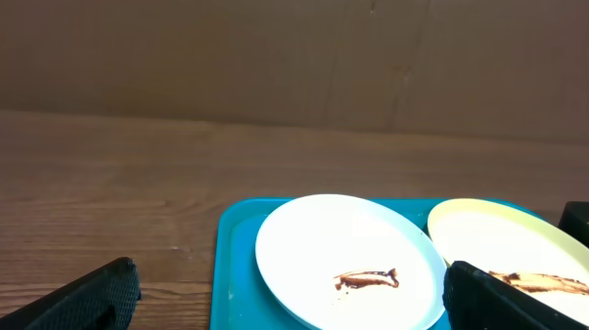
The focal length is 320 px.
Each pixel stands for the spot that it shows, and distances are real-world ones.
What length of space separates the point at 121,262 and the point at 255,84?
51.9cm

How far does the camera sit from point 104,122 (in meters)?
0.548

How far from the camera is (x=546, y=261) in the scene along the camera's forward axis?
0.361 meters

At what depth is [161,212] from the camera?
365mm

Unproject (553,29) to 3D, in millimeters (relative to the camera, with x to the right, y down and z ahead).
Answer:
(478, -250, 584)

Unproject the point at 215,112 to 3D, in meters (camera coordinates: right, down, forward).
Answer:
(-0.149, -0.099, 0.597)

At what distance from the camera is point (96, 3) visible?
0.483 meters

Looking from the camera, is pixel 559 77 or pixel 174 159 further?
pixel 559 77

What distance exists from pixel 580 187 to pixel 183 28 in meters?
0.712

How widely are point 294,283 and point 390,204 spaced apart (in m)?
0.181

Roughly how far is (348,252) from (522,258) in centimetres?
20.4

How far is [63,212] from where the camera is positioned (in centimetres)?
34.5

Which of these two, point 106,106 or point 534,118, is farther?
point 534,118

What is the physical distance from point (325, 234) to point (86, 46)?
0.492 m

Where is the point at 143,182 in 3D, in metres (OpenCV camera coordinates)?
(-0.198, 0.022, 0.412)

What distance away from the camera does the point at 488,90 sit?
63.6cm

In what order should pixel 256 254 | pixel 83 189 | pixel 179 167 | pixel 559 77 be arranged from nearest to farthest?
pixel 256 254 < pixel 83 189 < pixel 179 167 < pixel 559 77

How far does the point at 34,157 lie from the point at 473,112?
0.772 metres

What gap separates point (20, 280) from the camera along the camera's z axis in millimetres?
268

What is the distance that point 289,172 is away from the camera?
1.551 feet

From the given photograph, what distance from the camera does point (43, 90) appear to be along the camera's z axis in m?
0.546

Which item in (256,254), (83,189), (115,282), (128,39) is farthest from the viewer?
(128,39)
